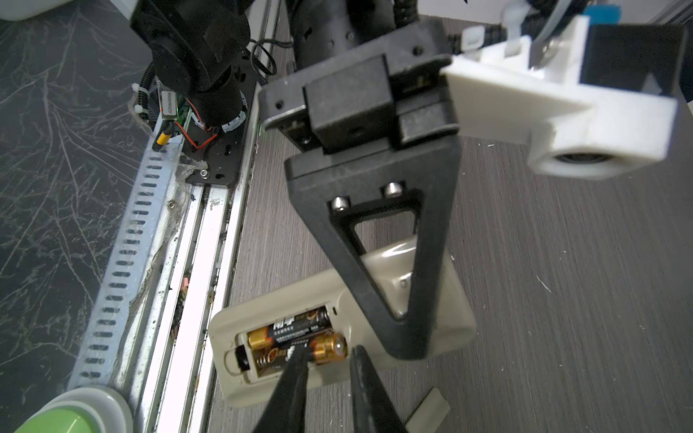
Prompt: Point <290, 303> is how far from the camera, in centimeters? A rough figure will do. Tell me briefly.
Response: The depth of point <290, 303> is 12 cm.

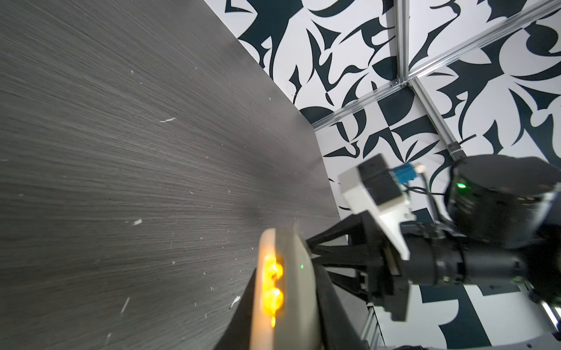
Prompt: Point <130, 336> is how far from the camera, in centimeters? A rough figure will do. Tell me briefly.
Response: The depth of point <130, 336> is 14 cm.

